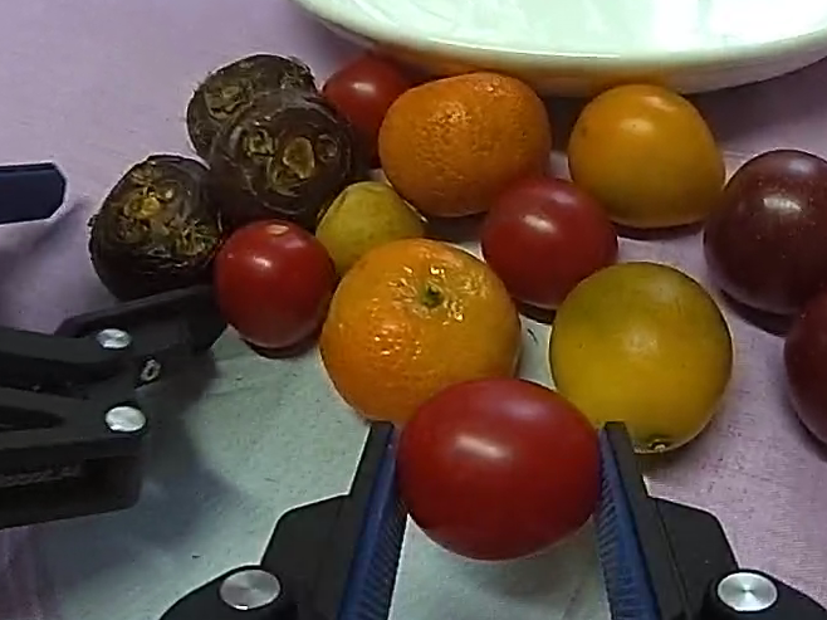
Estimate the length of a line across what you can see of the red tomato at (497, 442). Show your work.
Physical size ≈ 2.7 cm
Edge pixels: (495, 376), (502, 560)
Apparent size = √((502 − 495)² + (560 − 376)²) = 184 px
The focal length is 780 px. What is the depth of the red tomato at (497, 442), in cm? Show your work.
Distance = focal length × physical size ÷ apparent size = 780 × 2.7 ÷ 184 = 11.4 cm
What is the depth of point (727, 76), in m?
0.201
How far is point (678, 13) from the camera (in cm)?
25.8
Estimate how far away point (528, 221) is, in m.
0.178
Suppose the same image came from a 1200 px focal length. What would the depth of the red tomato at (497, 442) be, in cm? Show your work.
Distance = focal length × physical size ÷ apparent size = 1200 × 2.7 ÷ 184 = 17.6 cm
